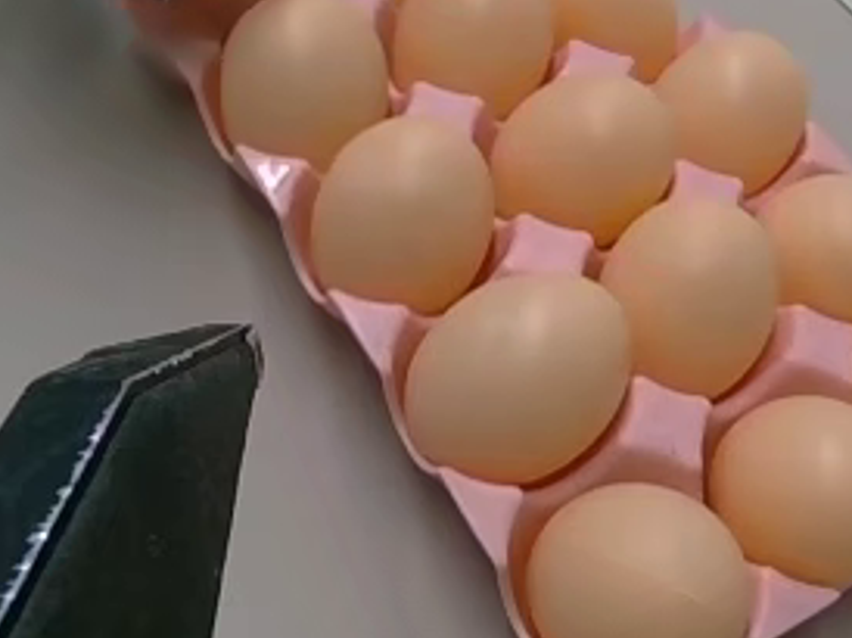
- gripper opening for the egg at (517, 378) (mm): 43
